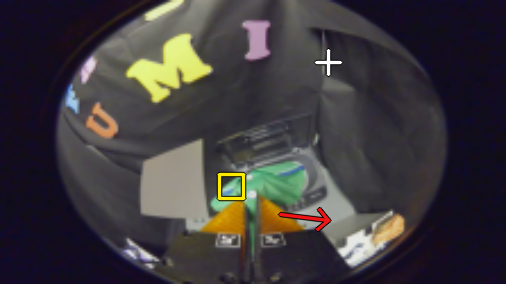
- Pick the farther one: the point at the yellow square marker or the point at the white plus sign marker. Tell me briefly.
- The point at the white plus sign marker, it's more distant.
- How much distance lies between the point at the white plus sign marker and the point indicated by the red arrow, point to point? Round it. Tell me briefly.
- Around 143 cm, point to point.
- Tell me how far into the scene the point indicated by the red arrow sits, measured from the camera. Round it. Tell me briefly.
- Roughly 88 cm.
